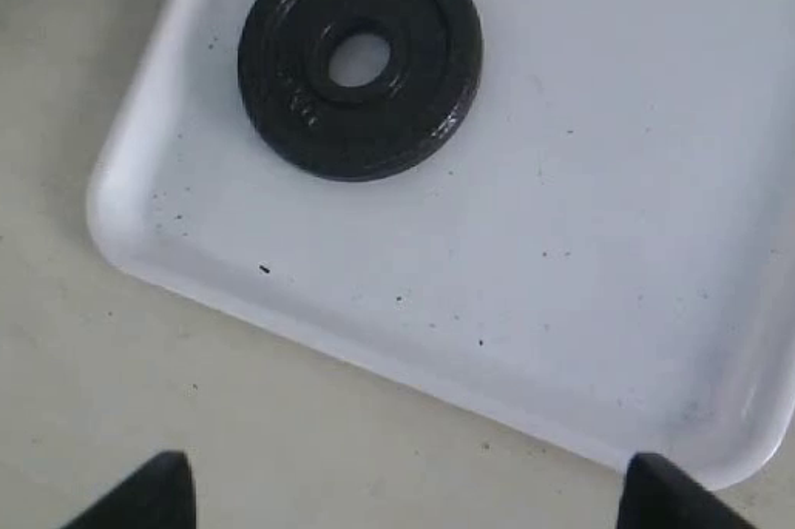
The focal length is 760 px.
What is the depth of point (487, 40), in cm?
28.8
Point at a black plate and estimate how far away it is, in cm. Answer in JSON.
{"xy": [360, 65], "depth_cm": 29.3}
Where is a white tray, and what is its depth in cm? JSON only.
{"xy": [650, 259], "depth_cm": 26.5}
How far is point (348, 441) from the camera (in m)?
0.274
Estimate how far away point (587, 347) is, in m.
0.264
